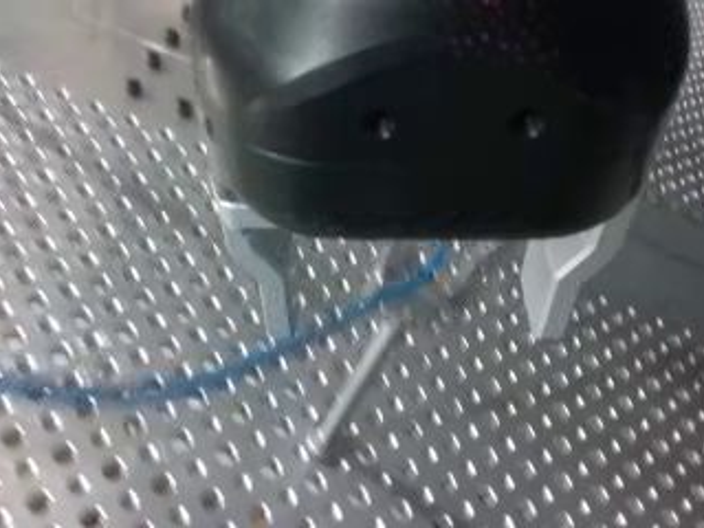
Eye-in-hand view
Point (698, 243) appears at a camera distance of 49 cm.
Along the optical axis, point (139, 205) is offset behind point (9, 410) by 9 cm.
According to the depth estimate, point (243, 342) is 32 cm from the camera.
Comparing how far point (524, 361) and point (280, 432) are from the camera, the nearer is point (280, 432).
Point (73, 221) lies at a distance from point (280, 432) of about 15 cm.
